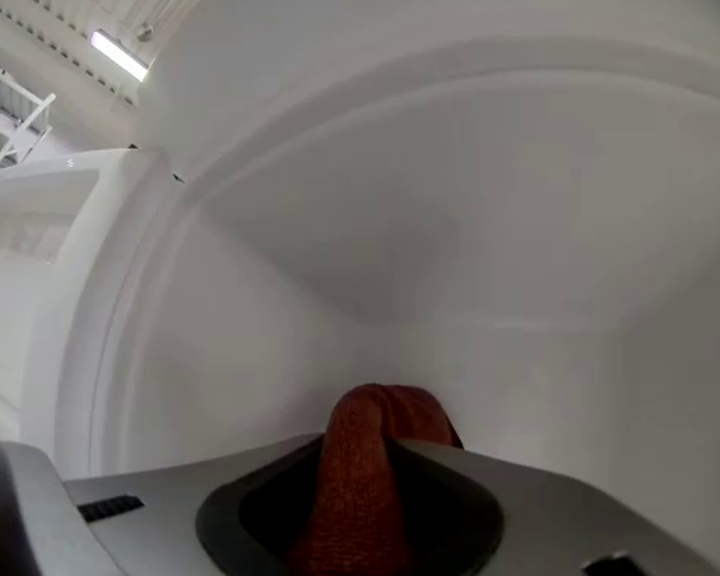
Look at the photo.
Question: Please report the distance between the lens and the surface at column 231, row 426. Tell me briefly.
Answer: Depth: 90 millimeters.

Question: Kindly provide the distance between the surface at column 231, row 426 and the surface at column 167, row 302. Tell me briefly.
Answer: 65 millimeters or so.

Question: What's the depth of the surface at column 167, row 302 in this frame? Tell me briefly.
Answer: It's about 77 millimeters away.

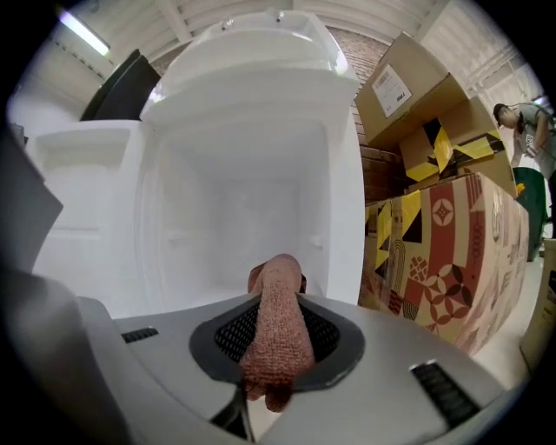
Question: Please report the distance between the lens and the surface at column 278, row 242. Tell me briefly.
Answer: Depth: 299 millimeters.

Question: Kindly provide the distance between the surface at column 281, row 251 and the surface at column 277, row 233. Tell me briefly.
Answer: 43 millimeters or so.

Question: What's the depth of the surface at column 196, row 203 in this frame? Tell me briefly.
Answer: It's about 229 millimeters away.

